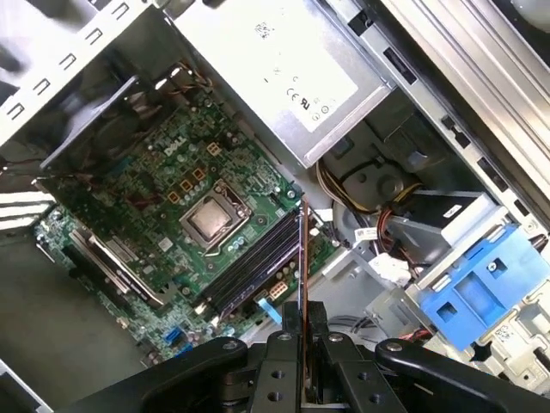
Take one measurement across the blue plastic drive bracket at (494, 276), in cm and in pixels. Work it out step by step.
True size: about 8.0 cm
Edges: (436, 326), (532, 246)
Apparent size = sqrt((532 - 436)^2 + (326 - 246)^2) = 125 px
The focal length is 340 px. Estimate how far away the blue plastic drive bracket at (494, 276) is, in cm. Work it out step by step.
Depth = focal length * true size / apparent size = 340 * 8.0 / 125 = 21.8 cm
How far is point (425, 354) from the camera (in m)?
0.105
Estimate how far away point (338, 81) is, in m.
0.221
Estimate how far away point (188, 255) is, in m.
0.371
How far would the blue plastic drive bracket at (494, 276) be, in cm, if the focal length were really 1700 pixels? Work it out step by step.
Depth = focal length * true size / apparent size = 1700 * 8.0 / 125 = 108.8 cm
